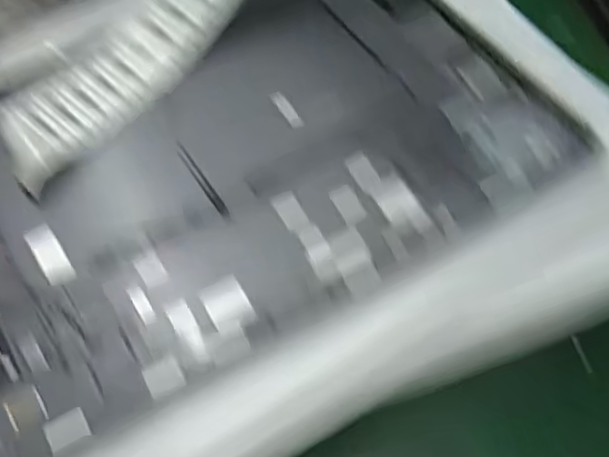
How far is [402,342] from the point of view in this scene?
0.851 ft

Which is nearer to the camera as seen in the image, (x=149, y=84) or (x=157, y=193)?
(x=157, y=193)

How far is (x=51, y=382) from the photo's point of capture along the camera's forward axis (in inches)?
9.28

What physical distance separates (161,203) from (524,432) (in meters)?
0.32

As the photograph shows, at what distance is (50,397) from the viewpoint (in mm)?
233

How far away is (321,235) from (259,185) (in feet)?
0.11

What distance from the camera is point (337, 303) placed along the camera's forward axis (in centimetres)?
25.6

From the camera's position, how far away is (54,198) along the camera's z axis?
0.28m

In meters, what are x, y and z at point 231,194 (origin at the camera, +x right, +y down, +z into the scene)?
(-0.030, -0.013, 0.281)

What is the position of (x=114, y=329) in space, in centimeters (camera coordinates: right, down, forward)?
(-6.8, 3.6, 24.5)

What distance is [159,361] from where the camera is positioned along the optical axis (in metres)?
0.24

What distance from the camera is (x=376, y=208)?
0.921 feet

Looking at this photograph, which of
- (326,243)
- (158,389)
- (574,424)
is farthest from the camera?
(574,424)

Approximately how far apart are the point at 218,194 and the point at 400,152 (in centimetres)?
7.6

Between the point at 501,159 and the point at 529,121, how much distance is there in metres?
0.02

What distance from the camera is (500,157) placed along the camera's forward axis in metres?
0.29

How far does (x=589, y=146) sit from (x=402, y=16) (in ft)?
0.34

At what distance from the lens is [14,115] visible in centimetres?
28.5

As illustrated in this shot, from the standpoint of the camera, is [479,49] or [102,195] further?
[479,49]

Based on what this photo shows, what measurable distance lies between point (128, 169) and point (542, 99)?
17.1 cm

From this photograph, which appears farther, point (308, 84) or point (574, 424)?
point (574, 424)

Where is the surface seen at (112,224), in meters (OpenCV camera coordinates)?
(-0.075, -0.001, 0.270)

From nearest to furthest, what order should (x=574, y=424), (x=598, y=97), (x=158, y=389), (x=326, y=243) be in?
(x=158, y=389) → (x=326, y=243) → (x=598, y=97) → (x=574, y=424)
